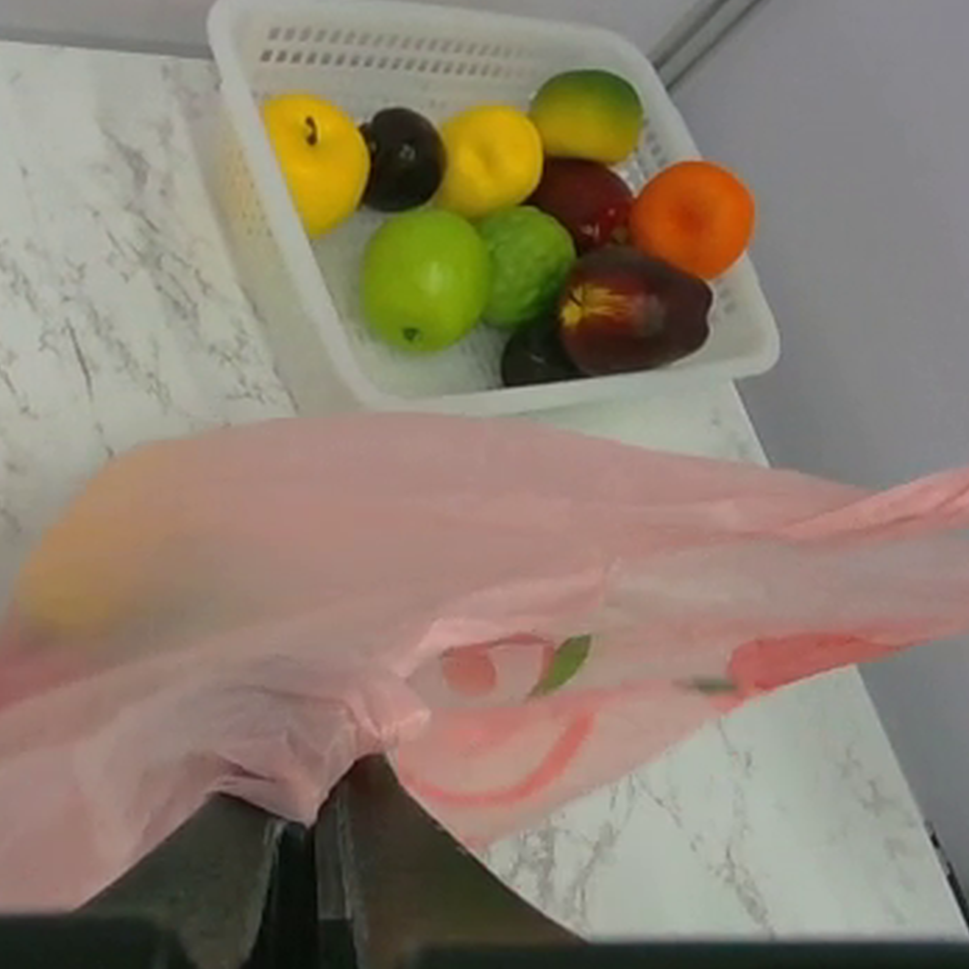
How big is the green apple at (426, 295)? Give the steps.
Actual span ~ 8.1 cm
Opposite edges: (426, 210), (426, 352)
Span in the image = 352 - 210 = 142 px
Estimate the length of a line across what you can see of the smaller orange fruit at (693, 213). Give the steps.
Actual span ~ 7.2 cm
Opposite edges: (642, 190), (747, 239)
Span in the image = sqrt((747 - 642)**2 + (239 - 190)**2) = 116 px
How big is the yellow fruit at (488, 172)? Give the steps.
Actual span ~ 6.7 cm
Opposite edges: (488, 107), (488, 213)
Span in the image = 213 - 107 = 106 px
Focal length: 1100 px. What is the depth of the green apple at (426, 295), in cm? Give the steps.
Depth = focal length * actual span / span in the image = 1100 * 8.1 / 142 = 62.7 cm
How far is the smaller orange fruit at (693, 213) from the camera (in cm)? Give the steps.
Depth = focal length * actual span / span in the image = 1100 * 7.2 / 116 = 68.3 cm
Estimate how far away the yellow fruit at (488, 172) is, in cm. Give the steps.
Depth = focal length * actual span / span in the image = 1100 * 6.7 / 106 = 69.5 cm
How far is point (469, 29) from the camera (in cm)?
67.2
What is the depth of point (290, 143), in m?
0.609
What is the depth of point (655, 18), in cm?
85.4
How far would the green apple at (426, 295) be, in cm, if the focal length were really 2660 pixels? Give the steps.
Depth = focal length * actual span / span in the image = 2660 * 8.1 / 142 = 151.7 cm
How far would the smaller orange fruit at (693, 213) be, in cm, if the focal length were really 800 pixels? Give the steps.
Depth = focal length * actual span / span in the image = 800 * 7.2 / 116 = 49.7 cm
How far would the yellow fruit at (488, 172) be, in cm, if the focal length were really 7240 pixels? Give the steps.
Depth = focal length * actual span / span in the image = 7240 * 6.7 / 106 = 457.6 cm
